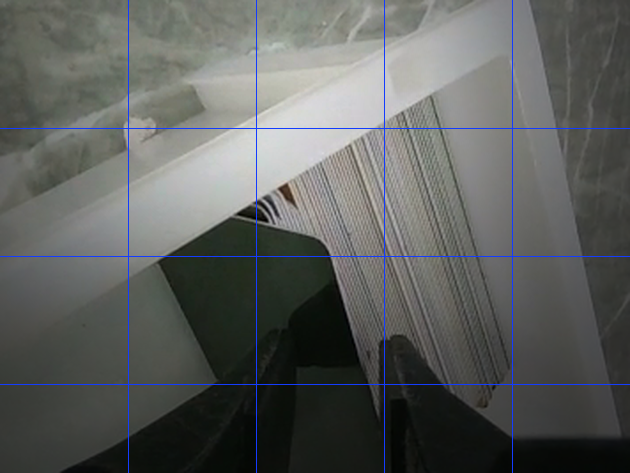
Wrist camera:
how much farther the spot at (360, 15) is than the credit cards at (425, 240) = 62 mm
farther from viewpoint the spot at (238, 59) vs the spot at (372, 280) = the spot at (238, 59)
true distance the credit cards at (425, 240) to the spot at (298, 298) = 29 mm
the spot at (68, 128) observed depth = 166 mm
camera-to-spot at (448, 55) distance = 120 mm
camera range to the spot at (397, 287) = 142 mm
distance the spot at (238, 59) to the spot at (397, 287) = 80 mm
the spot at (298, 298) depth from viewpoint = 142 mm
